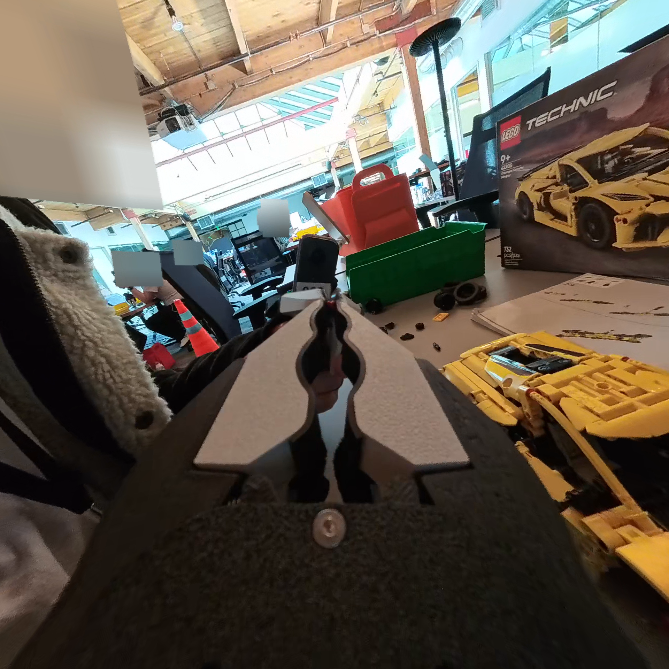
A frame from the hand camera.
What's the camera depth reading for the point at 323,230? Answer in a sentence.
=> The distance from the camera to the point at 323,230 comes out to 3274 mm.
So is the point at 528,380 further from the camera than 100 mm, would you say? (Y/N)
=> Y
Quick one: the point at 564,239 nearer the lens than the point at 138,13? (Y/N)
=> Y
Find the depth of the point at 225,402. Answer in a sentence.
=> The distance from the camera to the point at 225,402 comes out to 79 mm.
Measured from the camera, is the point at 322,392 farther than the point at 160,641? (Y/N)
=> Y
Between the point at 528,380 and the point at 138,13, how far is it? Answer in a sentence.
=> A straight line from the point at 138,13 to the point at 528,380 would be 4930 mm long.
